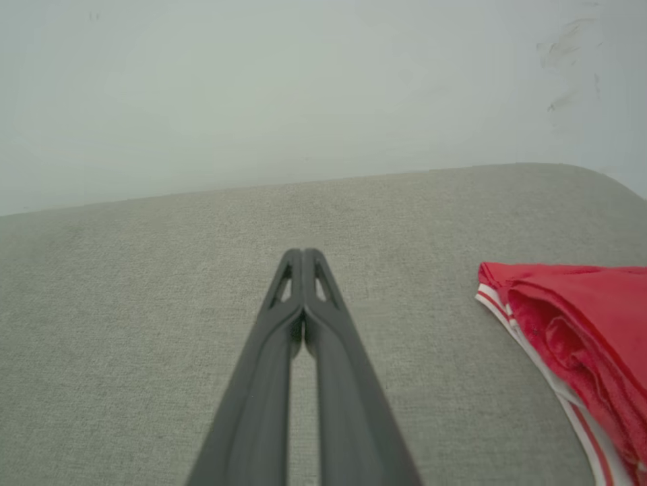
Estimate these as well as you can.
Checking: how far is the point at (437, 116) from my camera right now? The camera is 58.6 cm from the point at (437, 116).
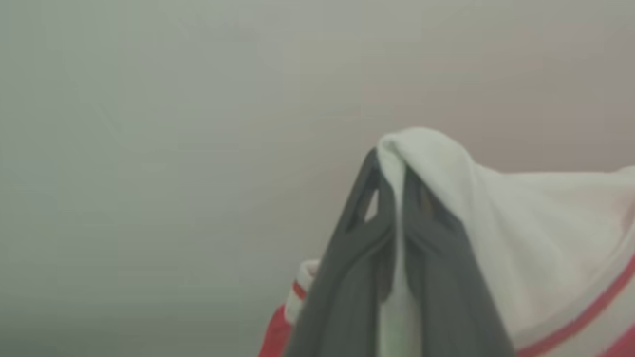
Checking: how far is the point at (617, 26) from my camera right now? The camera is 25.9 cm from the point at (617, 26).
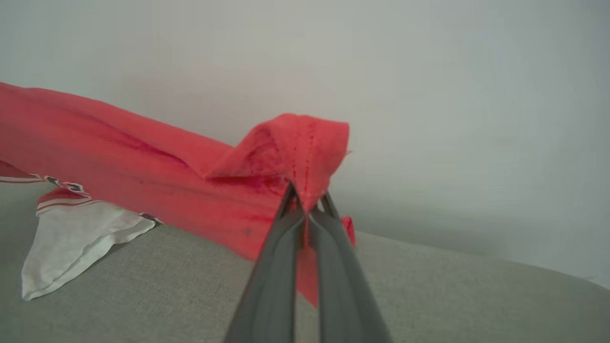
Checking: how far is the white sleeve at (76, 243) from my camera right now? The camera is 25.5 cm from the white sleeve at (76, 243).
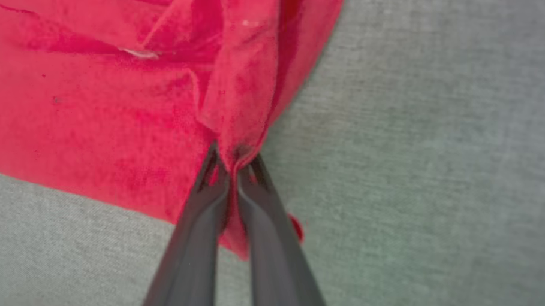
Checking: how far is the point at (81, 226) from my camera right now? The camera is 12.8 cm from the point at (81, 226).
